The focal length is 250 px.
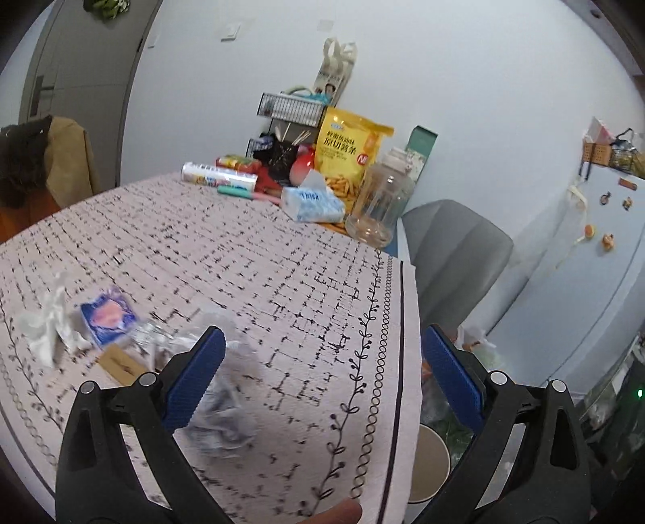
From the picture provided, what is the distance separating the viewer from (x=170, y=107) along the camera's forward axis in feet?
3.376

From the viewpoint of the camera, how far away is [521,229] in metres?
0.830

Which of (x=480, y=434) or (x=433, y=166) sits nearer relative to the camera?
(x=480, y=434)

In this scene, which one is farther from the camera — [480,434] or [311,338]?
[311,338]

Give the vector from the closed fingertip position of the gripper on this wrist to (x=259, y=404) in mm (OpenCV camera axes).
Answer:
(-56, 97, 61)

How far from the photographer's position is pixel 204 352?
0.088 metres

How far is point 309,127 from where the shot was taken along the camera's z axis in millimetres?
807

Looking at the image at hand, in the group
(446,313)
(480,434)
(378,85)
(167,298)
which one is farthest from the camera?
(378,85)

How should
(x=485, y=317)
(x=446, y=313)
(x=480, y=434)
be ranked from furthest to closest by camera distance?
(x=485, y=317)
(x=446, y=313)
(x=480, y=434)

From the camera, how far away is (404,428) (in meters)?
0.206

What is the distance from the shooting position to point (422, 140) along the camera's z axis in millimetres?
771

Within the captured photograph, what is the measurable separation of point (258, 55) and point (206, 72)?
31.5 centimetres

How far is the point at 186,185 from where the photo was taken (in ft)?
1.736

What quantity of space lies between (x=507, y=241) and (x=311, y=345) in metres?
0.682

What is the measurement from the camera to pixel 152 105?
104.6 cm

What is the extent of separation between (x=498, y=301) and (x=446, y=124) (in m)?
0.866

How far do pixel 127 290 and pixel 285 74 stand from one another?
3.426 ft

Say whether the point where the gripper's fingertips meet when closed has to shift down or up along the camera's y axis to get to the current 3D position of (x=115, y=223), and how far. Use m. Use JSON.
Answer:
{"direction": "up", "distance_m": 0.096}

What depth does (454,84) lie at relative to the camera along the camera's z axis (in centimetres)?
69.1

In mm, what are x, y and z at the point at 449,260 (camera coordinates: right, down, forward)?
(442, 8, 779)

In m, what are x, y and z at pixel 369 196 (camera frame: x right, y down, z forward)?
(0.107, -0.138, 0.537)

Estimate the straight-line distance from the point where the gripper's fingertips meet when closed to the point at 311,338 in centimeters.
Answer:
16.3

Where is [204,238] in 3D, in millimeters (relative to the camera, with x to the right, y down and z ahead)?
(-194, -33, 378)

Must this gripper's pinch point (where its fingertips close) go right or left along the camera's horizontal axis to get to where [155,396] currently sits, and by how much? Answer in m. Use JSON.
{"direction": "left", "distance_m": 0.055}

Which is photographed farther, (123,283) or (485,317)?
(485,317)

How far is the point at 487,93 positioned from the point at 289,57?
0.848 m

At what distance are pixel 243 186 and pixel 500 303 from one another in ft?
4.059
